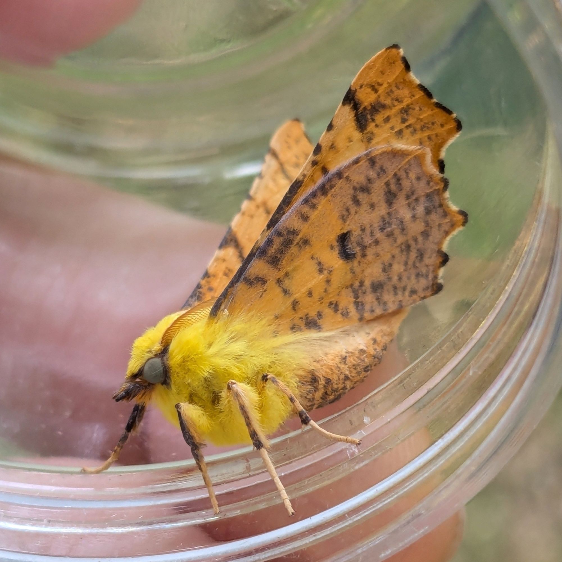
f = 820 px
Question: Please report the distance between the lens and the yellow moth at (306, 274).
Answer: 46 mm

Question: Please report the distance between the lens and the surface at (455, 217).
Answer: 45 mm

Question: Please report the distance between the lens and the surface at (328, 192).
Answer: 45 mm

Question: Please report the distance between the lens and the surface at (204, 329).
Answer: 47 mm

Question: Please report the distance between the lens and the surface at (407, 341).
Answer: 52 mm

